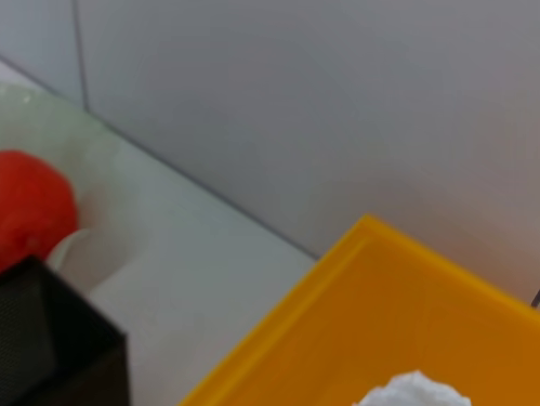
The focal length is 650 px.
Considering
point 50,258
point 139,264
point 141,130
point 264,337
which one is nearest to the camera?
point 264,337

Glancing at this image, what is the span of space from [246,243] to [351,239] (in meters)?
0.159

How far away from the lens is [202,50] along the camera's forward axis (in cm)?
45.6

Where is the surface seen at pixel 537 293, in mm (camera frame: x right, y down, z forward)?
(157, 53, 379)

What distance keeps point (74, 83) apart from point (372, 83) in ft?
1.012

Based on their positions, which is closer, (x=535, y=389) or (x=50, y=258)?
(x=535, y=389)

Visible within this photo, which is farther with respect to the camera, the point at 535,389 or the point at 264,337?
the point at 535,389

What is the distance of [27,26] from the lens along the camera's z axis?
0.584 meters

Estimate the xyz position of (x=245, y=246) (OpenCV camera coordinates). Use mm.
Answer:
(-19, 33, 500)

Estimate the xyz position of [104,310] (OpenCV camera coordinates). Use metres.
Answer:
(-0.111, 0.072, 0.447)

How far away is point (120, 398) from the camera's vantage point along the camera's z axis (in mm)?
321

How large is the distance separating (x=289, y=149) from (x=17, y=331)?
208mm

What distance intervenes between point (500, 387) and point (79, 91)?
1.376 ft

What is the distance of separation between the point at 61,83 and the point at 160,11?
0.577 ft

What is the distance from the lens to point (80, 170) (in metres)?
0.501

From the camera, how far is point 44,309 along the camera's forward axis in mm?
337

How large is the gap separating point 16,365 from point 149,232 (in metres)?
0.174

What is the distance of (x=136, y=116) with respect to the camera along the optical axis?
1.803 feet

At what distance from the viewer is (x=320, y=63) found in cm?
39.7

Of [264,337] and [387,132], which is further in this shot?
[387,132]

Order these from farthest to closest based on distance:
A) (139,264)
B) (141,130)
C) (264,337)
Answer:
(141,130), (139,264), (264,337)

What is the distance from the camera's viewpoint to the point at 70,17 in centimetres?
53.5

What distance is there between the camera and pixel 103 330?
0.996 ft
